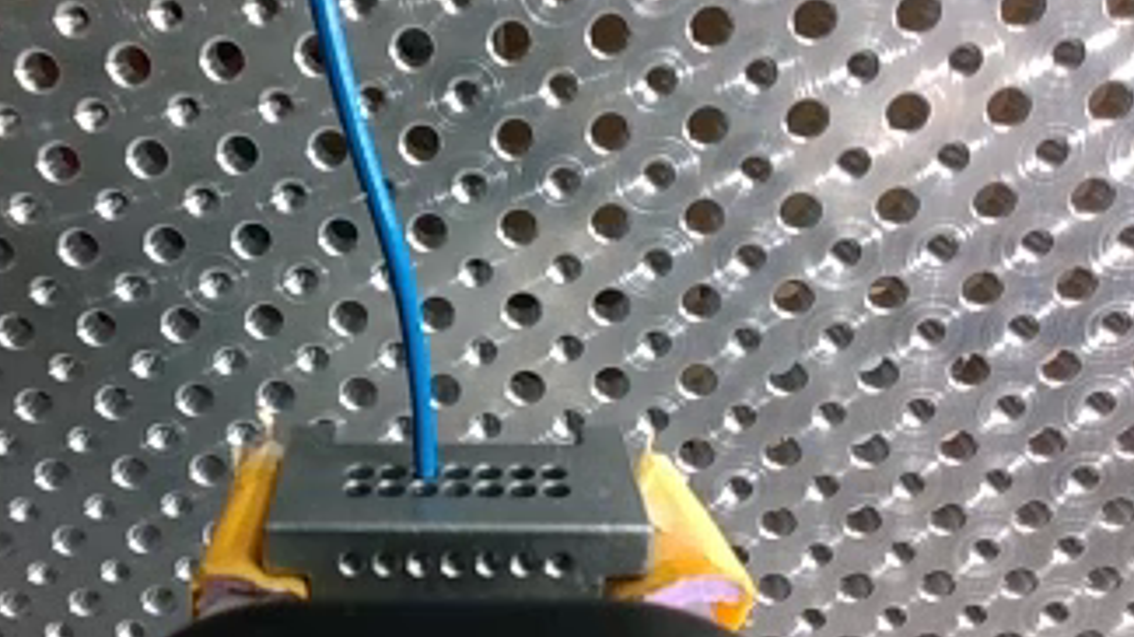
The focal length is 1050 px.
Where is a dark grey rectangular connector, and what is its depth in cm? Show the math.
Position in the image: (526, 526)
Endpoints: (271, 512), (645, 512)
Size in the image = 645 - 271 = 374 px
True size ≈ 4.1 cm
Depth = focal length × true size / size in the image = 1050 × 4.1 / 374 = 11.5 cm
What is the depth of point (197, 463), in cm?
26.6
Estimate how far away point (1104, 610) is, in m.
0.265
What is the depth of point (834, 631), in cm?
27.3
